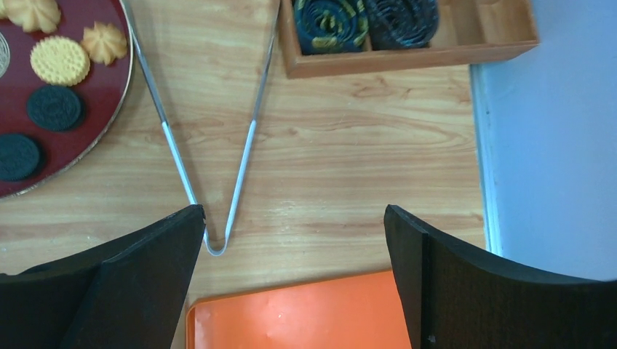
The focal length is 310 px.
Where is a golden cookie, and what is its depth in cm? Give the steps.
Location: (58, 57)
Edge pixels: (57, 84), (62, 36)
Apparent span = √((62 − 57)² + (84 − 36)²) = 48 px
Physical span ≈ 4.9 cm
Distance from the camera = focal length × physical span ÷ apparent span = 310 × 4.9 ÷ 48 = 31.6 cm
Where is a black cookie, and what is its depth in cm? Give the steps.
Location: (54, 105)
Edge pixels: (55, 86), (55, 131)
Apparent span = 131 − 86 = 45 px
Physical span ≈ 4.4 cm
Distance from the camera = focal length × physical span ÷ apparent span = 310 × 4.4 ÷ 45 = 30.3 cm
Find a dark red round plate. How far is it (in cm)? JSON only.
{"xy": [101, 90], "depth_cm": 32.1}
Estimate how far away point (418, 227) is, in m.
0.111
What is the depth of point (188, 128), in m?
0.343
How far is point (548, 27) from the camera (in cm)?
40.6
